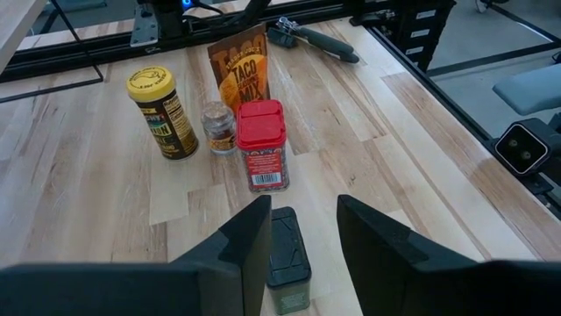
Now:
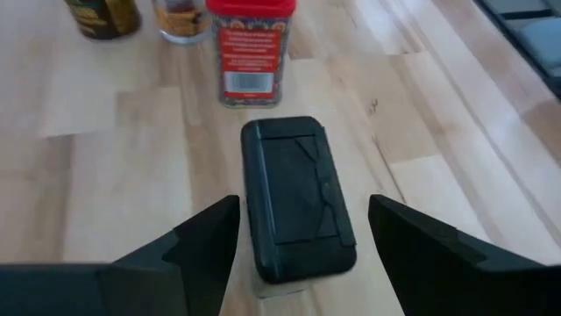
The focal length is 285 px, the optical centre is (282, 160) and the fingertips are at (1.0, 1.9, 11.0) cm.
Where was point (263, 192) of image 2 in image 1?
[268, 244]
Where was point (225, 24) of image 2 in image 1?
[248, 153]
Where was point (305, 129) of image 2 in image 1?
[286, 213]
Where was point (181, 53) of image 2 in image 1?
[223, 160]
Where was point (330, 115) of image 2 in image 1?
[321, 189]
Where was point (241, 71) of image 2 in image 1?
[261, 173]
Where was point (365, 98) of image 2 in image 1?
[346, 175]
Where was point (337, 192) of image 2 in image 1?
[301, 244]
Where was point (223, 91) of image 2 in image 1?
[252, 185]
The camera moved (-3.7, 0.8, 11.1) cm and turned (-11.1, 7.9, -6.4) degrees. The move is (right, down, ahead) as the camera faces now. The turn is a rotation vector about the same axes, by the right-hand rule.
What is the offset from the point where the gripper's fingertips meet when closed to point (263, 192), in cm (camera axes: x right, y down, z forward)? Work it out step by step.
Match in image 1: (268, 244)
Lens distortion: small
Without the rotation = (268, 244) rotated by (11.1, -7.9, 6.4) degrees = (223, 183)
Shift in x = 223 - 263 = -40 px
Pixels from centre = 223 - 282 = -59 px
Depth = (focal length * move right - pixels from centre * move ahead) / shift = (285 * (-3.7) - (-59) * 11.1) / (-40) = (-1054.5 - (-654.9)) / (-40) = -399.6 / (-40) = 10.0 cm
Right of the camera = (x - centre x) * depth / focal length = (263 - 282) * 10.0 / 285 = -0.7 cm
Down from the camera = (y - centre y) * depth / focal length = (192 - 160) * 10.0 / 285 = 1.1 cm
Offset = (right, down, depth) - fingertips = (-0.7, 1.1, 10.0) - (1.0, 1.9, 11.0) = (-1.7, -0.8, -1.0) cm
Between the fingers? maybe
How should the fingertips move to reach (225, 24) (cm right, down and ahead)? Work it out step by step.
Match in image 1: (248, 153)
Lens distortion: small
Without the rotation = (248, 153) rotated by (11.1, -7.9, 6.4) degrees = (210, 90)
Shift in y = 90 - 24 = 66 px
Pixels from centre = 90 - 160 = -70 px
Depth = (focal length * move down - pixels from centre * move ahead) / shift = (285 * 0.8 - (-70) * 11.1) / 66 = (228 - (-777)) / 66 = 1005 / 66 = 15.2 cm
Right of the camera = (x - centre x) * depth / focal length = (225 - 282) * 15.2 / 285 = -3.0 cm
Down from the camera = (y - centre y) * depth / focal length = (24 - 160) * 15.2 / 285 = -7.3 cm
Offset = (right, down, depth) - fingertips = (-3.0, -7.3, 15.2) - (1.0, 1.9, 11.0) = (-4.0, -9.2, 4.2) cm
Between the fingers? no
